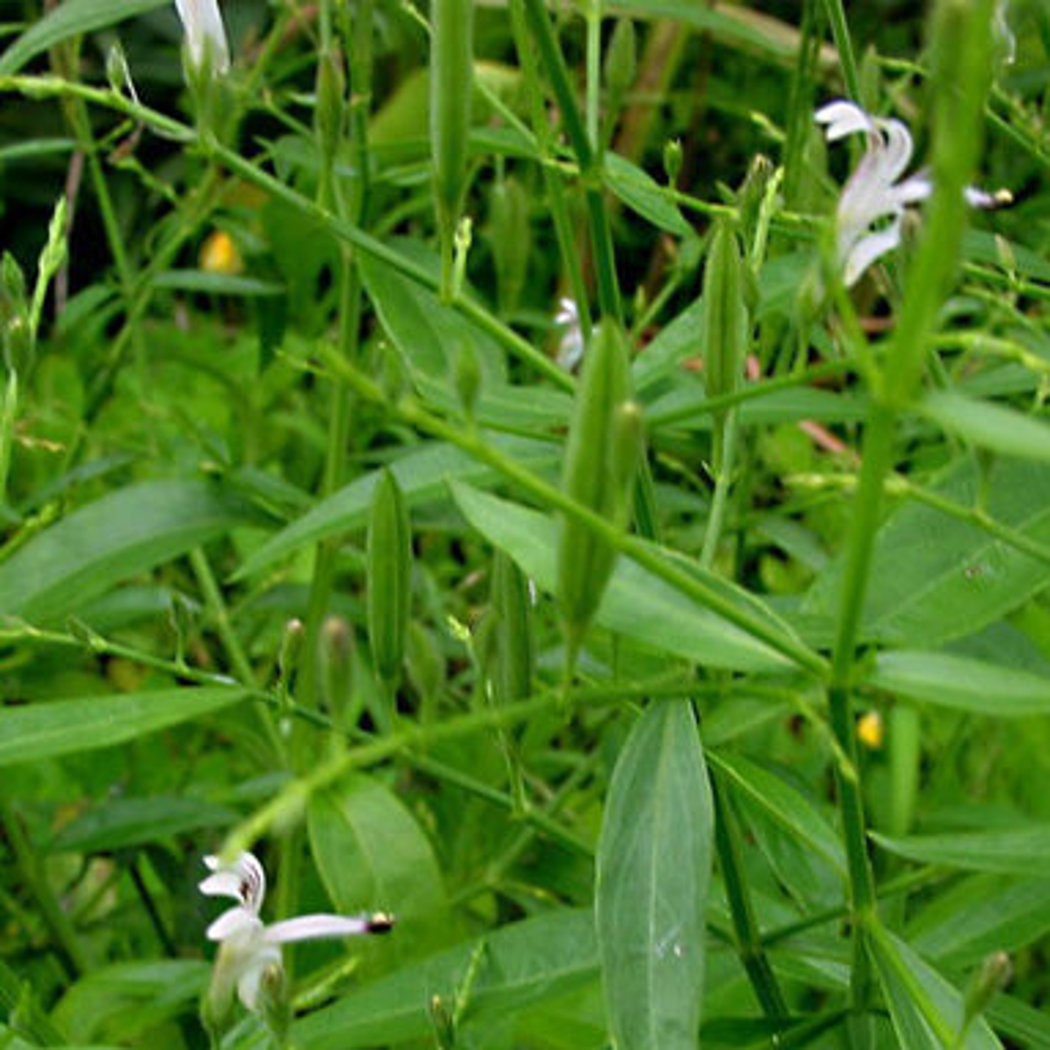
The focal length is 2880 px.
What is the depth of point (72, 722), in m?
0.201
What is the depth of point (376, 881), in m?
0.214
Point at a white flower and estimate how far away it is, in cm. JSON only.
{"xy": [878, 187], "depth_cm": 19.5}
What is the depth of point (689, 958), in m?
0.179
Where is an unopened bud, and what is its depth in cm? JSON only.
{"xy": [338, 667], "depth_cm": 18.1}
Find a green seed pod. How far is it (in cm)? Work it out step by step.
Pixel: (596, 475)
Edge pixels: (574, 648), (612, 322)
Apparent size = √((612 − 574)² + (648 − 322)²) = 328 px
Real size ≈ 1.9 cm
Distance = focal length × real size / apparent size = 2880 × 1.9 / 328 = 16.7 cm
